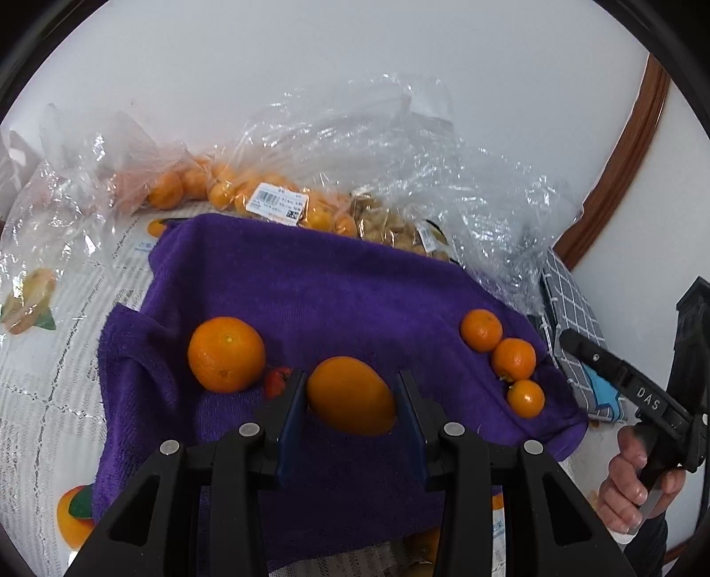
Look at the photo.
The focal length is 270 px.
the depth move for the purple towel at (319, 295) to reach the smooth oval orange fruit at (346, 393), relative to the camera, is closer
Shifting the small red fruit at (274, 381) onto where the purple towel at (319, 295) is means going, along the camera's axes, 0.5 inches to the right, 1.8 inches up and 3.4 inches forward.
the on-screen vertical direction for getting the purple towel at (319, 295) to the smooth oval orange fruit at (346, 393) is down
